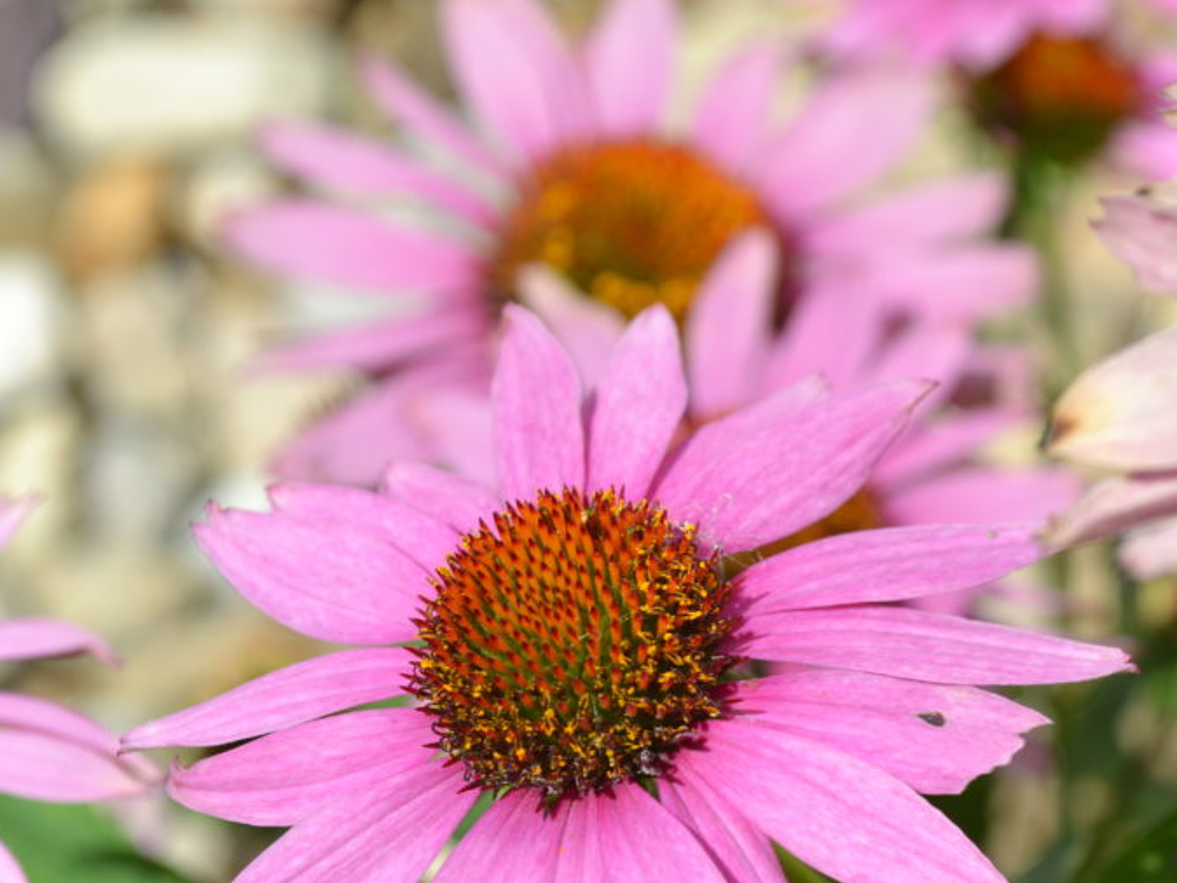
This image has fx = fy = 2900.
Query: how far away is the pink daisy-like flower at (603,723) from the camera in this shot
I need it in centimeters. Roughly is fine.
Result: It's 26 cm away.
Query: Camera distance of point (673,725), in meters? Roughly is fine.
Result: Point (673,725) sits about 0.26 m away.
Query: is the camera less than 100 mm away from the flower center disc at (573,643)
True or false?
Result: False.
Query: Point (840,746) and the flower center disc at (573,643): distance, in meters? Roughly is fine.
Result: I'd say 0.03 m.
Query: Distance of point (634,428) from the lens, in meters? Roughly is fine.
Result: I'd estimate 0.28 m.
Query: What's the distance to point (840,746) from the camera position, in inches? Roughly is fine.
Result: 10 in from the camera.
